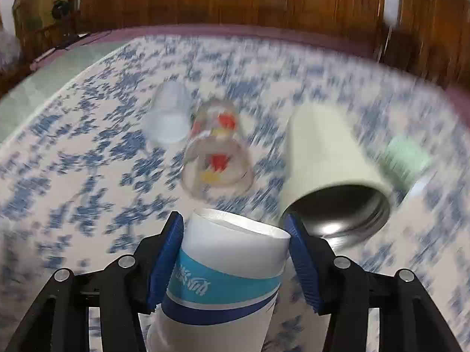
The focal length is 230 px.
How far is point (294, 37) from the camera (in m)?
0.976
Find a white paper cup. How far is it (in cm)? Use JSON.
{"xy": [167, 125], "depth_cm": 27.3}
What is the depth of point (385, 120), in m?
0.334
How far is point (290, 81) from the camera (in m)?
0.404
